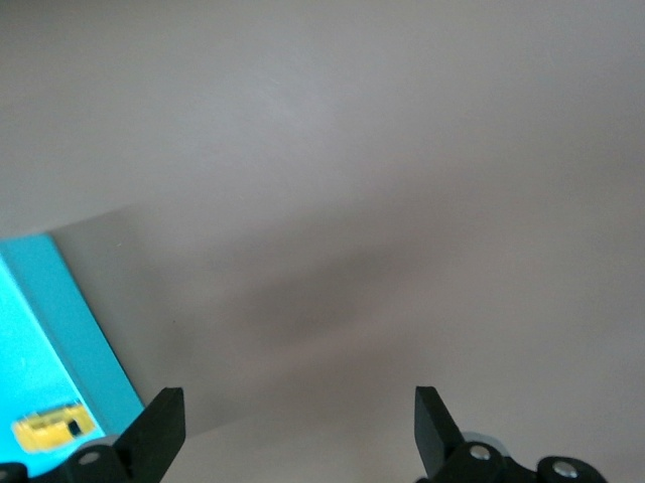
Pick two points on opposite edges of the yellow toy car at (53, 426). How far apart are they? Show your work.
Actual span ≈ 5.2 cm
Edge pixels: (47, 410), (61, 446)
Span in the image = sqrt((61 - 47)^2 + (446 - 410)^2) = 39 px
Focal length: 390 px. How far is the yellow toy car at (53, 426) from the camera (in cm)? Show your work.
Distance from the camera = focal length * actual span / span in the image = 390 * 5.2 / 39 = 52.0 cm
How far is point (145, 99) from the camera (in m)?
0.457
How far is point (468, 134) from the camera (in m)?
0.497
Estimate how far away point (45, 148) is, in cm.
46.0
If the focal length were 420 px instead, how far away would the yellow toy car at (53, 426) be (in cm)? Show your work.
Distance from the camera = focal length * actual span / span in the image = 420 * 5.2 / 39 = 56.0 cm
